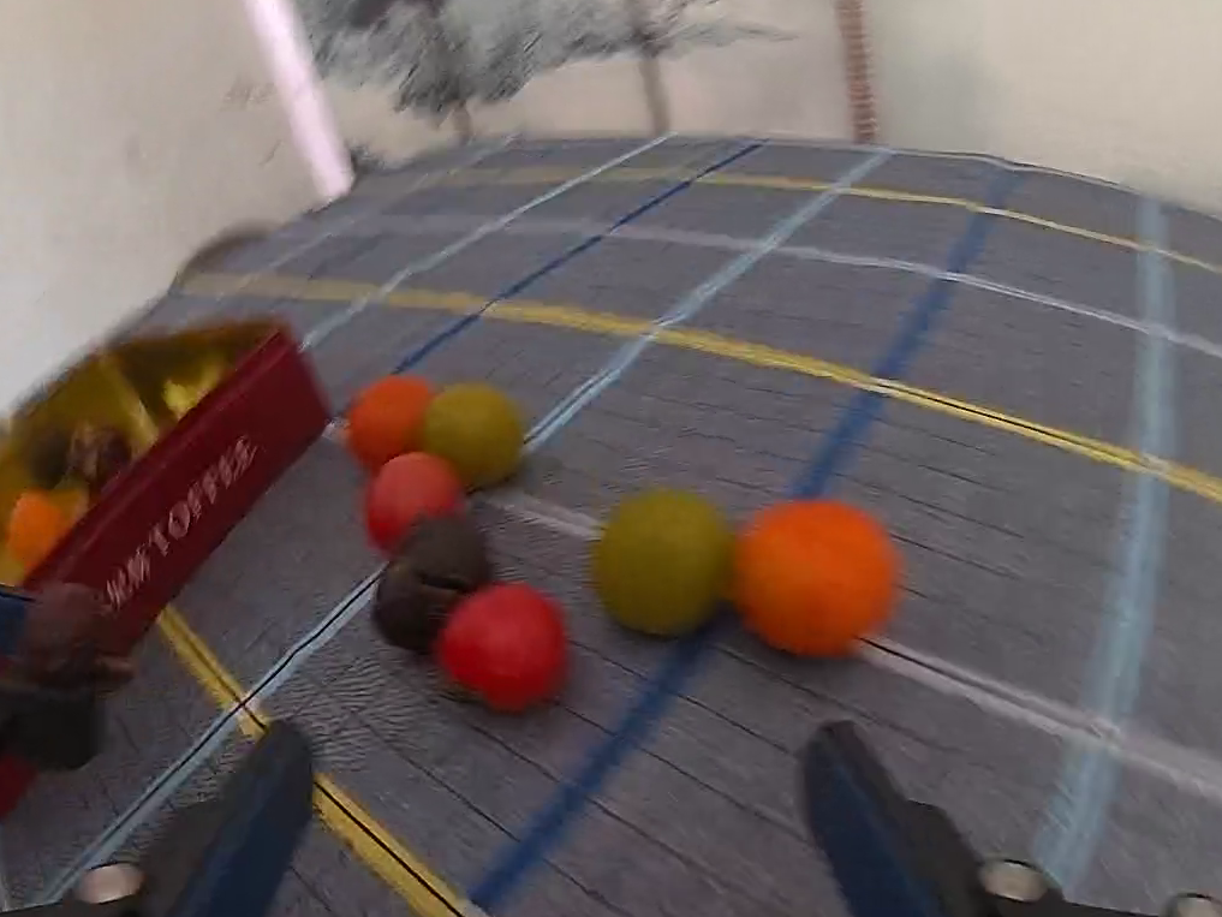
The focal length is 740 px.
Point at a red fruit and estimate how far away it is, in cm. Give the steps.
Location: (505, 639)
Edges: (455, 608), (561, 681)
Size in pixels = √((561 - 455)² + (681 - 608)²) = 129 px
True size ≈ 3.1 cm
Distance from the camera = focal length · true size / size in pixels = 740 · 3.1 / 129 = 17.8 cm
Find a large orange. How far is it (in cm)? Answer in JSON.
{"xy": [812, 564], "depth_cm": 15.8}
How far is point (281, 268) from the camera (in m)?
0.556
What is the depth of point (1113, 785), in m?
0.123
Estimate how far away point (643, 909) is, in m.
0.137
